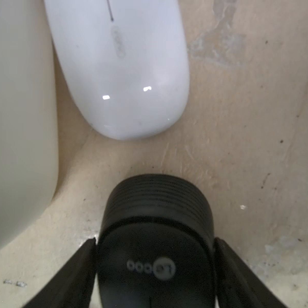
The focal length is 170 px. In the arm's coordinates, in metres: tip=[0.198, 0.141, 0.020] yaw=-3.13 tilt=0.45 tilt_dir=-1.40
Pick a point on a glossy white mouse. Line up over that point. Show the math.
Glossy white mouse: pixel (124, 66)
Spot straight below the gripper: (157, 239)
Offset right in the image: about -0.012 m
Offset up in the image: about 0.083 m
Image right, in the arm's axes = (cos(yaw), sin(yaw)) = (cos(-3.13), sin(-3.13)) = (-1.000, -0.012)
Image up, in the arm's axes = (-sin(yaw), cos(yaw)) = (0.012, -1.000)
Move = offset right * image right + offset up * image up = -0.012 * (-1.000, -0.012) + 0.083 * (0.012, -1.000) = (0.013, -0.083) m
New position = tip + move = (0.198, 0.141) + (0.013, -0.083) = (0.211, 0.058) m
Length of the move = sqrt(0.013^2 + (-0.083)^2) = 0.084 m
Already lined up (within 0.02 m)? 0.084 >= 0.02, so no
